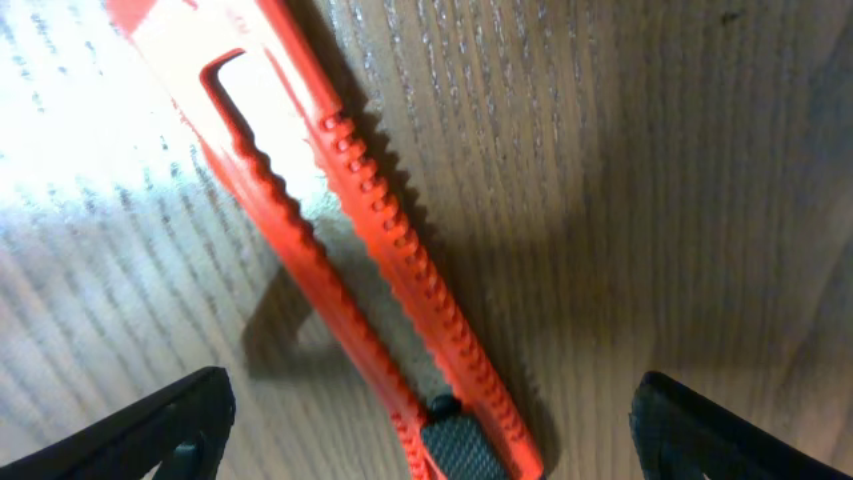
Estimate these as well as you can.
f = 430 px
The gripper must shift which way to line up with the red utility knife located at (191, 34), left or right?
Left.

